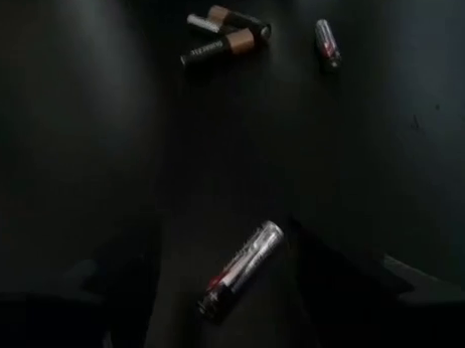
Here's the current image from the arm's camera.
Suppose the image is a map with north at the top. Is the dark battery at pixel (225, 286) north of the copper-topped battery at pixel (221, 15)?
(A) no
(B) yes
(A) no
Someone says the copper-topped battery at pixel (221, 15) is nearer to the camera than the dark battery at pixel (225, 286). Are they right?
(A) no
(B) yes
(A) no
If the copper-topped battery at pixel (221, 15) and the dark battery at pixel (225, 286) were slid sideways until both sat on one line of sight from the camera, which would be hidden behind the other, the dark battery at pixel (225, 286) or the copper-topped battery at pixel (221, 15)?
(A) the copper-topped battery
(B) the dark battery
(A) the copper-topped battery
